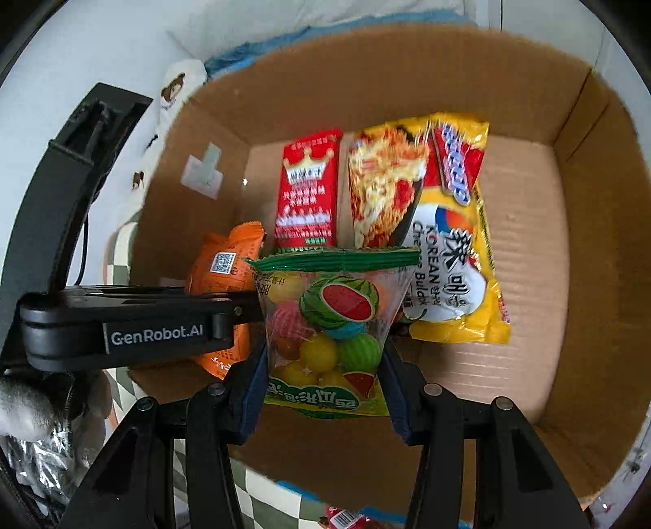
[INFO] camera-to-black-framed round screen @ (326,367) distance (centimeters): not in this picture
[INFO] red packet in frame: yes
[INFO] farther target (pixel (415,334), pixel (189,192)): pixel (189,192)
[INFO] lens-to-brown cardboard box @ (529,261) distance (centimeters): 13.3
[INFO] pixel (280,427) distance from viewpoint (centimeters): 12.9
